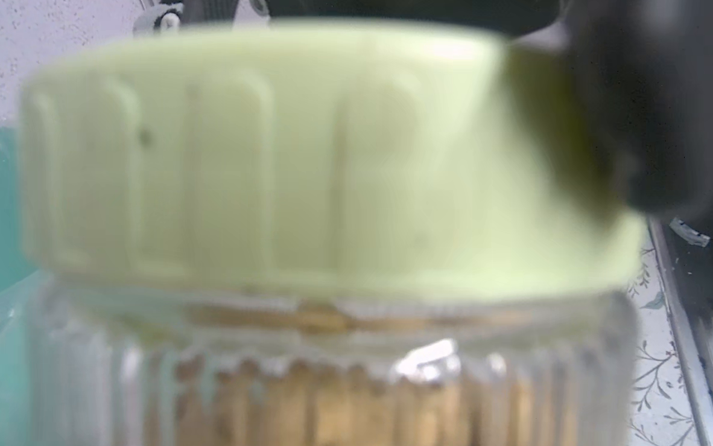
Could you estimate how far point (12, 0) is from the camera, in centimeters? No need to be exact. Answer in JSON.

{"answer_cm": 52}

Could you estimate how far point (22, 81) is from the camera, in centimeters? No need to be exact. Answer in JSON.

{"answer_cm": 53}

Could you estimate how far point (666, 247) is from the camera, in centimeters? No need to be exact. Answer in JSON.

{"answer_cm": 43}

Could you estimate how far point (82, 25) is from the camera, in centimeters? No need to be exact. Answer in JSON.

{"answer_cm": 62}

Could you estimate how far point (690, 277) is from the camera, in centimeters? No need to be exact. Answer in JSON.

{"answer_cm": 40}

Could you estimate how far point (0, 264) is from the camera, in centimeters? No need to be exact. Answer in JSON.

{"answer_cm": 26}

